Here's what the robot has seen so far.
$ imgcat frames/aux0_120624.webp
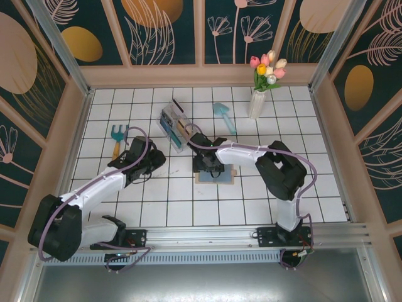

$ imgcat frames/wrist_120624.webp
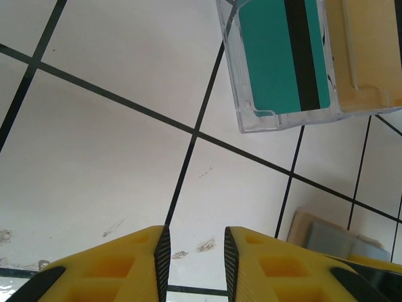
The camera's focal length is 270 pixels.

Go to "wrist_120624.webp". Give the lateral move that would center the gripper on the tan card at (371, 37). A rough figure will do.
Right 101 millimeters

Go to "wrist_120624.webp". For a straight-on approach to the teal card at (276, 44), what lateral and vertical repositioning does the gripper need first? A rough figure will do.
Right 49 millimeters, then up 52 millimeters

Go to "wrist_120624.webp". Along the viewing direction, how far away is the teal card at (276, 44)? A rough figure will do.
About 166 millimeters

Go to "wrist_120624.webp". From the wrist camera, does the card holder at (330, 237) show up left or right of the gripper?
Right

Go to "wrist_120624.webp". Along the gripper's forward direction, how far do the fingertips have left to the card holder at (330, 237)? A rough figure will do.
About 109 millimeters

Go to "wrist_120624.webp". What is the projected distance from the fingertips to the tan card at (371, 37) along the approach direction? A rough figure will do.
About 96 millimeters

